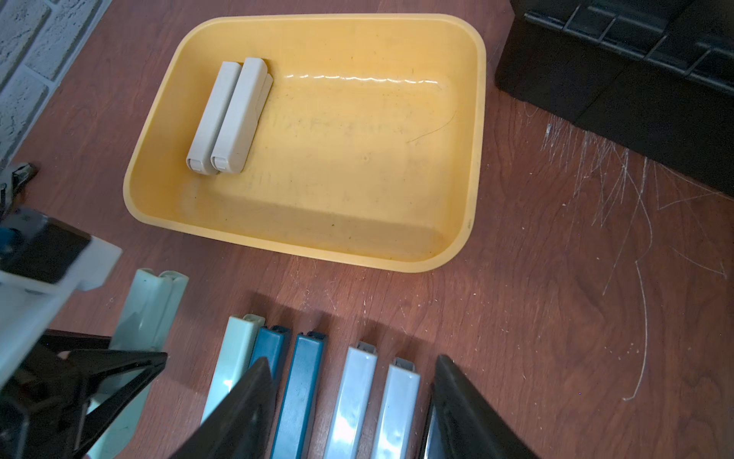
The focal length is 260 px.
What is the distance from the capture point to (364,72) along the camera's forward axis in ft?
1.09

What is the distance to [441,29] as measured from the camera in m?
0.27

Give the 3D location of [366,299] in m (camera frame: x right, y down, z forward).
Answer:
(0.010, 0.072, 0.272)

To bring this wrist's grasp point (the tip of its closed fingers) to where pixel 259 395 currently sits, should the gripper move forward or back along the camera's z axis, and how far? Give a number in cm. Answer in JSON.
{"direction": "back", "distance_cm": 1.9}

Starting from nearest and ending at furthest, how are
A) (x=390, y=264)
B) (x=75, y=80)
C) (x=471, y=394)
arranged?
(x=471, y=394), (x=390, y=264), (x=75, y=80)

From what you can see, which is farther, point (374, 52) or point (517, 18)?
point (374, 52)

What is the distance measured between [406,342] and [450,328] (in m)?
0.05

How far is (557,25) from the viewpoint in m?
0.21

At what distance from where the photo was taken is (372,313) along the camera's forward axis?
0.877 feet

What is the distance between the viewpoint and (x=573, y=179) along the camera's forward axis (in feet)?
0.88

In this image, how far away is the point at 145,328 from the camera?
208mm

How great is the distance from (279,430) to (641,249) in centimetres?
37.1

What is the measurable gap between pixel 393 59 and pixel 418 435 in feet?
1.23

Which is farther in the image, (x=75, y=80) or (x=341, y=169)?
(x=75, y=80)

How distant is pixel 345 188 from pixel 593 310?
268 mm

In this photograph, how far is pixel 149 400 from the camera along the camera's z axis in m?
0.28

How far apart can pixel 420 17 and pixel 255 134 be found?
0.23 m

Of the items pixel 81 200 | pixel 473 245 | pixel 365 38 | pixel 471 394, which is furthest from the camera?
pixel 81 200

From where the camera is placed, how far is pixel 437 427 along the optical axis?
0.275ft

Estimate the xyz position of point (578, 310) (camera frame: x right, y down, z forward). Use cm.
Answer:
(20.7, 7.4, 24.0)

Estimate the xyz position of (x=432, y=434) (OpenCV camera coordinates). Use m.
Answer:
(0.026, 0.067, 0.088)

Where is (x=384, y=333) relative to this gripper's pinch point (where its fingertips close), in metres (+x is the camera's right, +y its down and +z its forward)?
(0.027, 0.050, 0.166)

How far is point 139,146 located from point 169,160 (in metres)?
0.04

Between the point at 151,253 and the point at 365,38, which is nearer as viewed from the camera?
the point at 365,38

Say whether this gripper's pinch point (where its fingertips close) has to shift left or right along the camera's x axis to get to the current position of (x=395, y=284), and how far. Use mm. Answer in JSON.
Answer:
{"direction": "right", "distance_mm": 40}

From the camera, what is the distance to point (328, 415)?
25.0cm

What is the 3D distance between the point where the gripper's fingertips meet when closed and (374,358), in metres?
0.14
